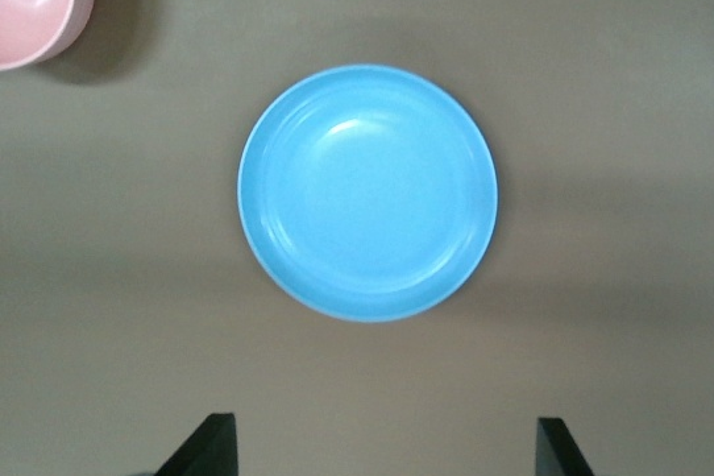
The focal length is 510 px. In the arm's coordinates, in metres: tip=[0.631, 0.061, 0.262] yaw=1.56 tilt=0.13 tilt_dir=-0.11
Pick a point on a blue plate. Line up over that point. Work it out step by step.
Blue plate: at (366, 193)
Where the gripper would land: (412, 236)
Gap right in the image ~ -0.036 m
Gap up in the image ~ 0.037 m
Image right, in the arm's axes = (cos(yaw), sin(yaw)) = (cos(1.56), sin(1.56)) = (0.011, 1.000)
Image up, in the arm's axes = (-sin(yaw), cos(yaw)) = (-1.000, 0.011)
Move = gap right * image right + gap up * image up = -0.036 * (0.011, 1.000) + 0.037 * (-1.000, 0.011) = (-0.037, -0.036) m
New position = tip + move = (0.631, 0.061) + (-0.037, -0.036) = (0.594, 0.025) m
Distance to move = sqrt((-0.037)**2 + (-0.036)**2) = 0.052 m
Lined up already (within 0.02 m)? 0.052 >= 0.02, so no
